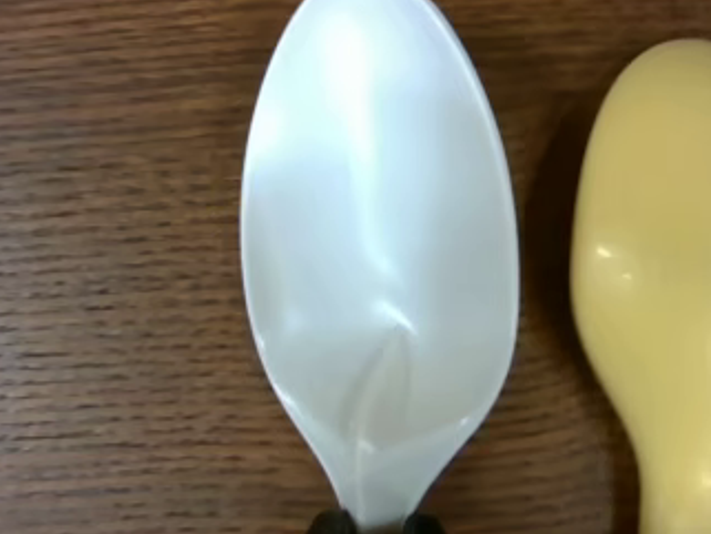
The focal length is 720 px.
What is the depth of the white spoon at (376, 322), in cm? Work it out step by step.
Real size: about 3.5 cm
Endpoints: (251, 322), (517, 322)
Size in the image = 517 - 251 = 266 px
Distance from the camera = focal length * real size / size in the image = 720 * 3.5 / 266 = 9.5 cm
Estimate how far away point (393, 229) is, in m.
0.092
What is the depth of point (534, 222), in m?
0.099
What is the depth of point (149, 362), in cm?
10.2
